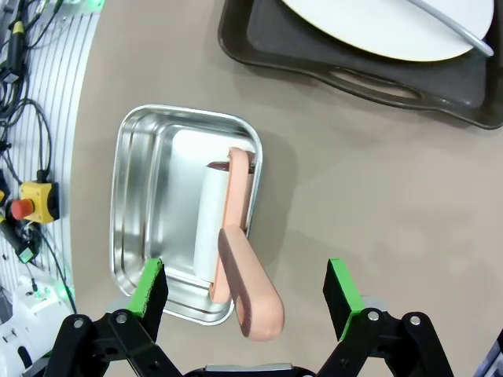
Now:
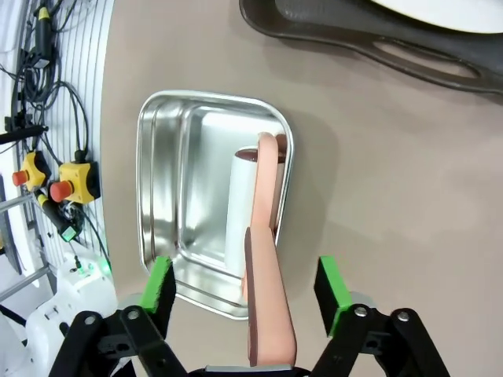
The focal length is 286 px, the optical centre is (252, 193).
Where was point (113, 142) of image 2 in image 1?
[84, 157]
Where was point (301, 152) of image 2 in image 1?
[265, 166]
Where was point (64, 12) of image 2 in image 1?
[38, 29]
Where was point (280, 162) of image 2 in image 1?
[249, 172]
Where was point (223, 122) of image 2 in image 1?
[193, 139]
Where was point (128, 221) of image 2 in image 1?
[94, 236]
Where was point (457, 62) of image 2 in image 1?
[401, 87]
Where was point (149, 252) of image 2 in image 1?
[119, 262]
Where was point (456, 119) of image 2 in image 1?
[400, 136]
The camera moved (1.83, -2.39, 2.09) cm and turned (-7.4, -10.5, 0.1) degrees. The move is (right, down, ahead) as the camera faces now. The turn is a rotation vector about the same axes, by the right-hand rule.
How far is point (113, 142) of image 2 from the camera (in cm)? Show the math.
In image 1: (84, 157)
Lens distortion: too large to triangulate
Estimated depth ~ 30.4 cm
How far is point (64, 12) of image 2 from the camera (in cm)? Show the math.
In image 1: (38, 29)
Lens distortion: too large to triangulate
Estimated depth ~ 46.2 cm
